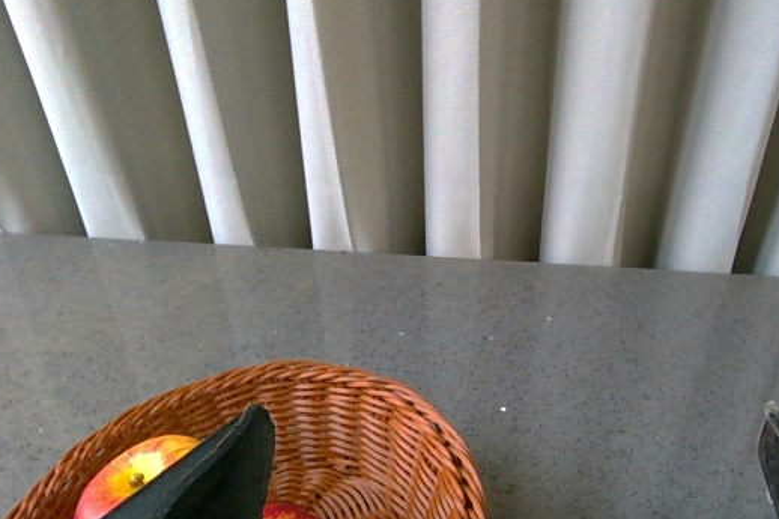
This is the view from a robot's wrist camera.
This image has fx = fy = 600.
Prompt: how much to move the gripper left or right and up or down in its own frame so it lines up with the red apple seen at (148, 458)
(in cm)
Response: 17.3 cm to the left and 16.2 cm down

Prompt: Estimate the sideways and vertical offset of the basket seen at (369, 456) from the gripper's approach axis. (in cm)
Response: 6.5 cm to the left and 21.2 cm down

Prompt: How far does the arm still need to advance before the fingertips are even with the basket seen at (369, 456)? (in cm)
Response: 20.8 cm

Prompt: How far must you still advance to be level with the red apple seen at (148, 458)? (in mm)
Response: 156 mm

